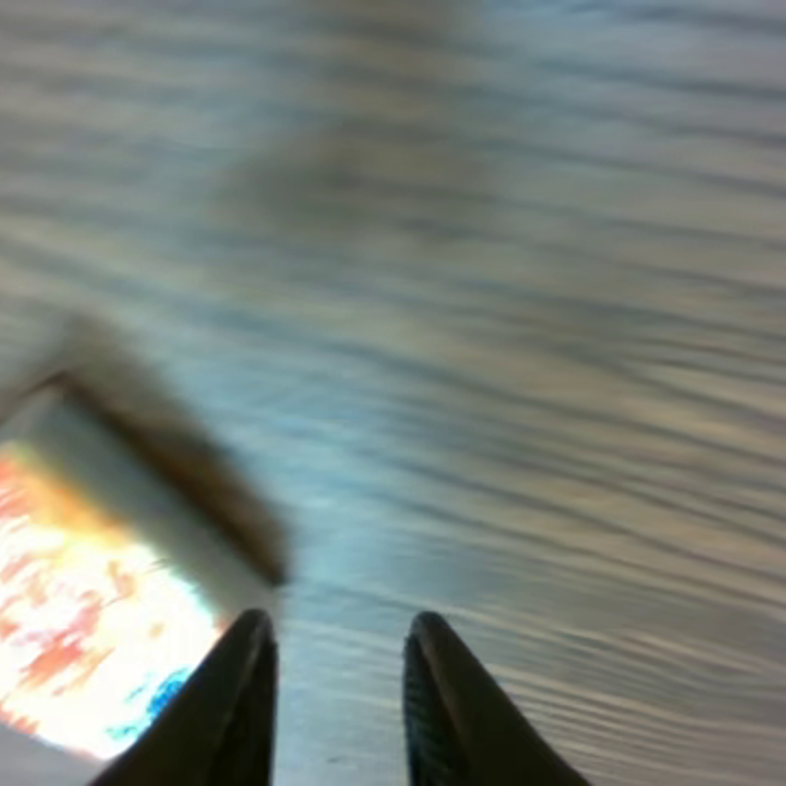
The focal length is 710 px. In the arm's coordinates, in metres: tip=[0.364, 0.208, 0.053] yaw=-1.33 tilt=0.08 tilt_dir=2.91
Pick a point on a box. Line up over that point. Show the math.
Box: at (49, 579)
Going straight down, the gripper lands at: (348, 418)
Gap right in the picture ≈ -0.057 m
Gap up in the picture ≈ -0.023 m
Picture right, in the arm's axes = (cos(yaw), sin(yaw)) = (cos(-1.33), sin(-1.33)) = (0.238, -0.971)
Picture up, in the arm's axes = (-sin(yaw), cos(yaw)) = (0.971, 0.238)
Move = gap right × picture right + gap up × picture up = -0.057 × (0.238, -0.971) + (-0.023) × (0.971, 0.238) = (-0.036, 0.050) m
New position = tip + move = (0.364, 0.208) + (-0.036, 0.050) = (0.328, 0.258) m
Length of the move = √((-0.036)² + 0.050²) = 0.062 m
Lined up before moving (within 0.02 m)? 0.062 ≥ 0.02, so no
